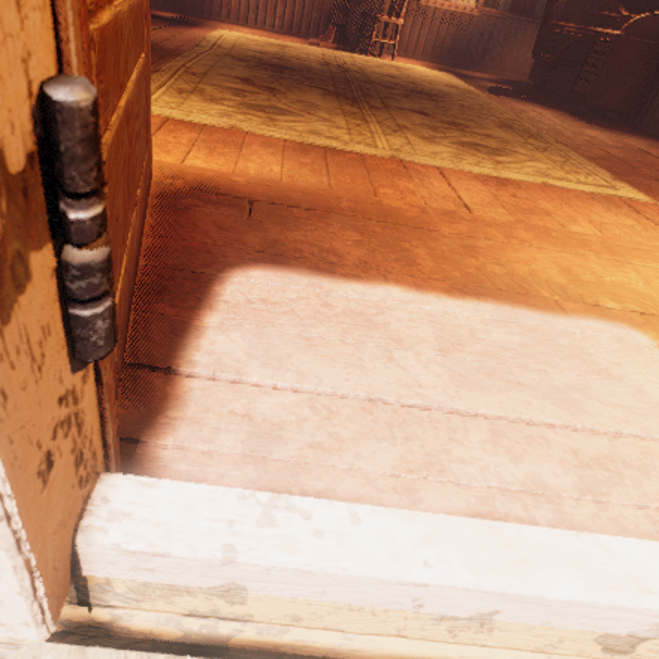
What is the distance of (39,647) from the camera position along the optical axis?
0.68 meters

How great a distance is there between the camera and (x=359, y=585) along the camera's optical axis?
2.37 feet

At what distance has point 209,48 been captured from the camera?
5.46 metres

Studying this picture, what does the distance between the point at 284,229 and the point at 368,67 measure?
5360mm

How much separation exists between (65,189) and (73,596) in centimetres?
68

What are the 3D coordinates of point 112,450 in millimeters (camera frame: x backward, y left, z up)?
(-755, 368, -205)

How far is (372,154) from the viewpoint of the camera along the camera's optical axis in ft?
10.0

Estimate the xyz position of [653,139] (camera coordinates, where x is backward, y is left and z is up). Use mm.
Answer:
(-6122, -3582, 2076)

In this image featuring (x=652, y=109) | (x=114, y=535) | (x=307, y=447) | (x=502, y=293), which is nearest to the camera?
(x=114, y=535)

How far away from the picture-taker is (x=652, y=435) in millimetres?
1329

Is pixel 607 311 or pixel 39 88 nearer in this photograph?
pixel 39 88

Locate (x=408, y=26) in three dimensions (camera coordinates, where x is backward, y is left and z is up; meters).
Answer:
(-9.05, -1.27, 5.13)

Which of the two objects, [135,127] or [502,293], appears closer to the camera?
[135,127]

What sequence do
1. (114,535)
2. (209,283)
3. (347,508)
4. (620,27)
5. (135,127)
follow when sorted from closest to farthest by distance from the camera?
(114,535), (347,508), (135,127), (209,283), (620,27)

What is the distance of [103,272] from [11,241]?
134mm

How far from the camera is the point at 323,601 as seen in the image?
30.5 inches

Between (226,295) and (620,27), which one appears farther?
(620,27)

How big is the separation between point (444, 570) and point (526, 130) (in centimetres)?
475

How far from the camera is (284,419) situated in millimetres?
1062

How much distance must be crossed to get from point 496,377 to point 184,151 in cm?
195

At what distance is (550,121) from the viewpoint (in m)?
5.82

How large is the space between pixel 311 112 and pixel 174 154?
5.08 ft

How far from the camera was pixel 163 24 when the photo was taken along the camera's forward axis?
22.4 ft
